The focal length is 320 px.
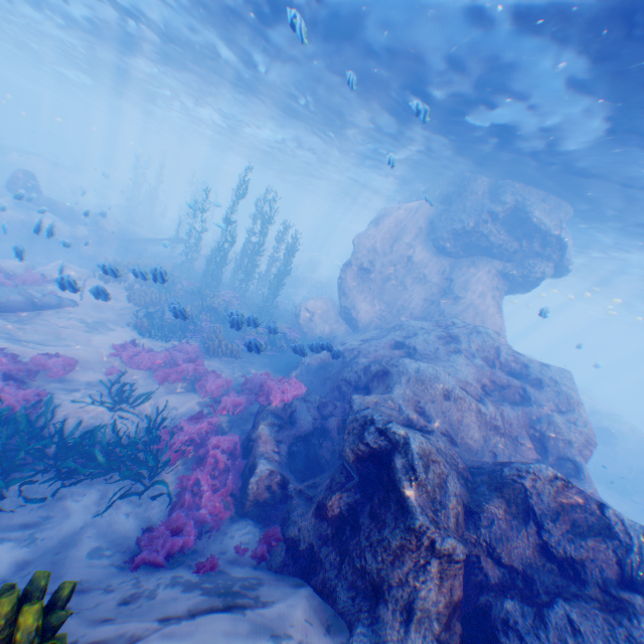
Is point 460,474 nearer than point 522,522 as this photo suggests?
No

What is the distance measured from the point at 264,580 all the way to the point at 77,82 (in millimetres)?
52175

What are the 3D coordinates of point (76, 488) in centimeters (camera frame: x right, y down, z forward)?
(-500, 340, 657)

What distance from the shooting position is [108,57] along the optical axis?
2330cm

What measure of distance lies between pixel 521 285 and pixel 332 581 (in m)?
17.8

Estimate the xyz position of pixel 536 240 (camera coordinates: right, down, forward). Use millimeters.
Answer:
(10633, -4009, 15938)

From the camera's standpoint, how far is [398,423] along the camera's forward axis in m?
6.91

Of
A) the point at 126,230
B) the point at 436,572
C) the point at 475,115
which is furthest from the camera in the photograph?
the point at 126,230

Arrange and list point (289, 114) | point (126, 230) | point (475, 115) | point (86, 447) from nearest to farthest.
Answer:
point (86, 447), point (475, 115), point (289, 114), point (126, 230)

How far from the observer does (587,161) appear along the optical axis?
12164 millimetres

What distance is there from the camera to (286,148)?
28.5 meters

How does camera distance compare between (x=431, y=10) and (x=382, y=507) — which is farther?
(x=431, y=10)

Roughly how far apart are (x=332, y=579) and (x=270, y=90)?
20870mm

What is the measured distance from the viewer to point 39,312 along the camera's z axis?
40.1ft

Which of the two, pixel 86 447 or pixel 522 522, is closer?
pixel 522 522

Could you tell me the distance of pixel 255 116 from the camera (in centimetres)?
2298

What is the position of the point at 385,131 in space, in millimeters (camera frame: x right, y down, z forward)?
(3311, -9882, 16688)

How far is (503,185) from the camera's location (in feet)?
54.5

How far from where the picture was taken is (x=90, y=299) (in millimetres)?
14672

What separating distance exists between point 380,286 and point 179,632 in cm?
1697

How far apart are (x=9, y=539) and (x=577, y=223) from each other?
84.5ft

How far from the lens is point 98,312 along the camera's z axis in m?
14.1

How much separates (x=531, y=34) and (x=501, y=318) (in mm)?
11776
